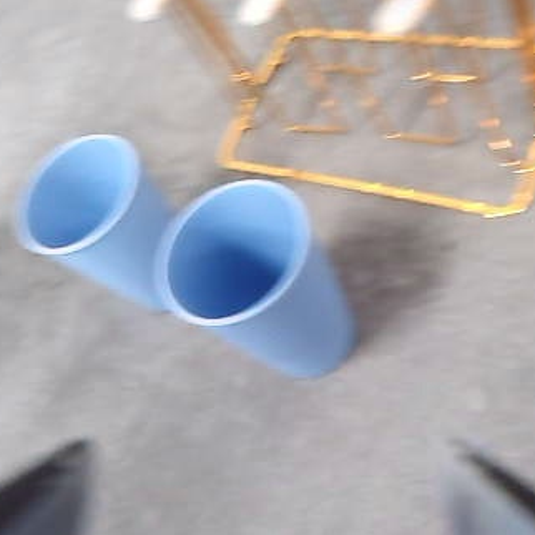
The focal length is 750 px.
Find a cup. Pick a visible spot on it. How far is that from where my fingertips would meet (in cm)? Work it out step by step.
Where the fingertips would meet: at (280, 457), depth ≈ 13.4 cm
Cup: at (243, 269), depth ≈ 43.7 cm
Forward = object depth - fingertip depth = 43.7 - 13.4 = 30.3 cm
Right of the fingertips ≈ -2.2 cm
Down from the fingertips ≈ -5.1 cm
Distance = √(forward² + right² + down²) = √(30.3² + (-2.2)² + (-5.1)²) = 30.8 cm
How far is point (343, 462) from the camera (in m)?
0.413
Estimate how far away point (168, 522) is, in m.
0.440
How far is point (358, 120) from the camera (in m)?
0.517
